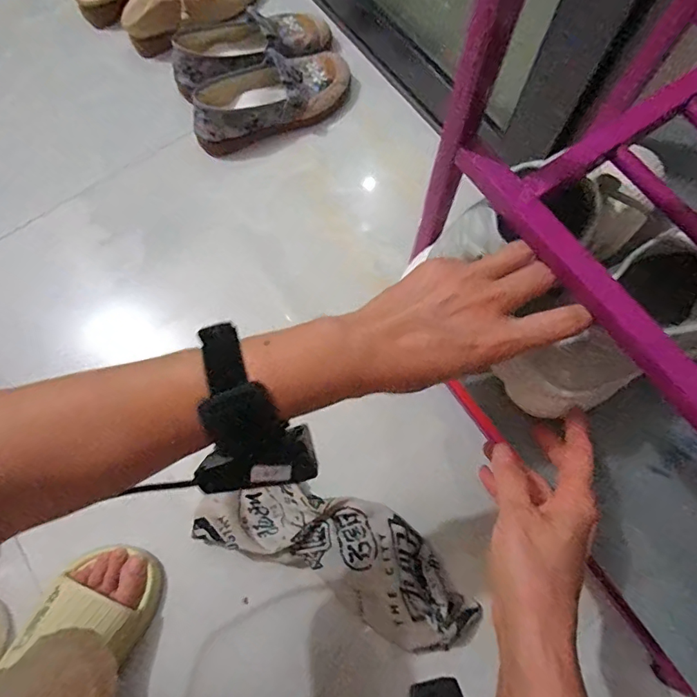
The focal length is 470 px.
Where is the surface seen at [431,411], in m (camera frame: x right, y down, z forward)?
(0.108, 0.081, 0.612)

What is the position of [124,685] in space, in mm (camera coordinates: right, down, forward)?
(-238, 358, 502)

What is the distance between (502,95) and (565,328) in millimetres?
413

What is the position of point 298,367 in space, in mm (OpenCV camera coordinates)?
(-27, 10, 260)

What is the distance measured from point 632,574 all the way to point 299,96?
67.8 cm

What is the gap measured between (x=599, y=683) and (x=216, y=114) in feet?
2.72

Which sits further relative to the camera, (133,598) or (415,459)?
(415,459)

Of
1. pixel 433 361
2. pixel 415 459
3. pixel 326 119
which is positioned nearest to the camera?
pixel 433 361

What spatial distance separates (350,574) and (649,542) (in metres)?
0.29

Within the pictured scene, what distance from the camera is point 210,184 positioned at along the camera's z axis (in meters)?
0.68

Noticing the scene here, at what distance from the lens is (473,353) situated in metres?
0.26

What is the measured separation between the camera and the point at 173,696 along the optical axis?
508 millimetres

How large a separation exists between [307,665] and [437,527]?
0.20 m

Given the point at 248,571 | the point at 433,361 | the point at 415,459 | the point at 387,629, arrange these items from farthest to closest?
the point at 415,459, the point at 248,571, the point at 387,629, the point at 433,361

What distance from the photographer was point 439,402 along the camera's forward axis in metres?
0.61

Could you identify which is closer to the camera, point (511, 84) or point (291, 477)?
point (291, 477)

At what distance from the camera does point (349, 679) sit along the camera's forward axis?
494 millimetres

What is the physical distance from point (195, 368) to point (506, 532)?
0.20 metres

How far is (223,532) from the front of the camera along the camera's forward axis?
1.659 feet

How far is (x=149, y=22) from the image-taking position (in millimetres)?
743

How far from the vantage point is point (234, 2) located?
2.458ft

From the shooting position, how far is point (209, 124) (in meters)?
0.66
